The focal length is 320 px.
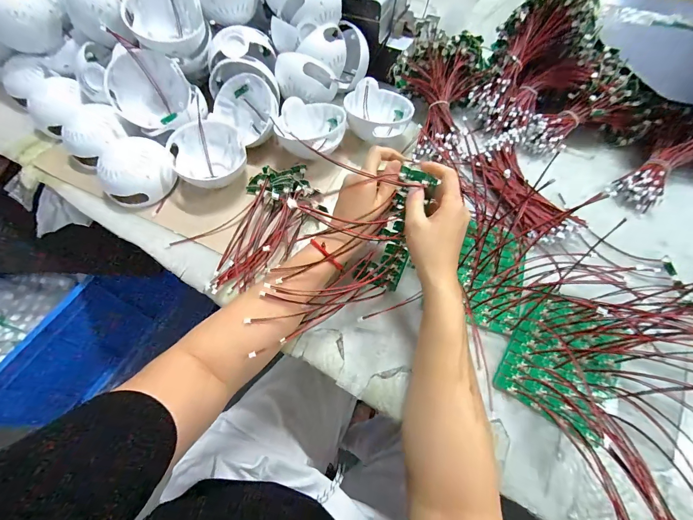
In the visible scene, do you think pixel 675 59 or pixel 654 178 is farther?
pixel 675 59

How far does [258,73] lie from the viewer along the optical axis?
0.518 metres

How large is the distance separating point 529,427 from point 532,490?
0.062 meters

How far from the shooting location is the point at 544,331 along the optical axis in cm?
42.1

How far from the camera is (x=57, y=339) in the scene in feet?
2.234

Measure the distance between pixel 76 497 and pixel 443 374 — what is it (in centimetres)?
31.2

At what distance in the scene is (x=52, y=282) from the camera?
0.814 m

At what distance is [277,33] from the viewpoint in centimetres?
54.0

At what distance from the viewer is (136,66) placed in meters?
0.489

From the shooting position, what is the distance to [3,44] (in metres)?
0.541

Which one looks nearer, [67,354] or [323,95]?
[323,95]

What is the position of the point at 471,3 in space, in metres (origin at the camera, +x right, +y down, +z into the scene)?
(0.316, -0.651, 0.816)

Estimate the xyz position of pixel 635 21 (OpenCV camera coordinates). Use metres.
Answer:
(0.695, -0.574, 0.775)

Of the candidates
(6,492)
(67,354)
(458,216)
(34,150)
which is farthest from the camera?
(67,354)

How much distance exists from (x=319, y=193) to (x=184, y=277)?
237 millimetres

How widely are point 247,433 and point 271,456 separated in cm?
5.5

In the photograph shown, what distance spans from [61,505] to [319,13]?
0.643m

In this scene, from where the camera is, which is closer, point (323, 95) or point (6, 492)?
point (6, 492)

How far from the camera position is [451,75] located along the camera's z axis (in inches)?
21.56

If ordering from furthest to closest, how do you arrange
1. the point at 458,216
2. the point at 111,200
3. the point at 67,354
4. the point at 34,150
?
the point at 67,354
the point at 34,150
the point at 111,200
the point at 458,216

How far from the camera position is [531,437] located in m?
0.373

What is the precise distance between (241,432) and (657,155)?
2.695 feet

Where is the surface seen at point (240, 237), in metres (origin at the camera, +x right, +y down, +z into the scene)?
(-0.158, -0.033, 0.479)
